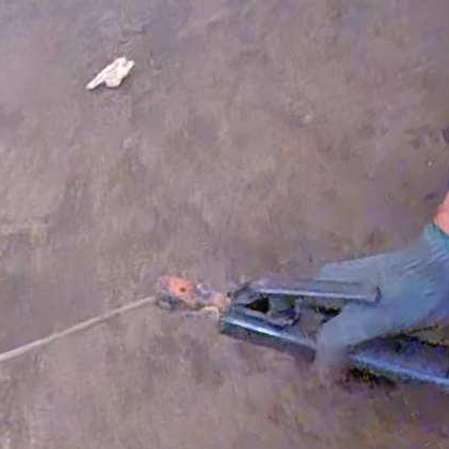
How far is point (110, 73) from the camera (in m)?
0.718
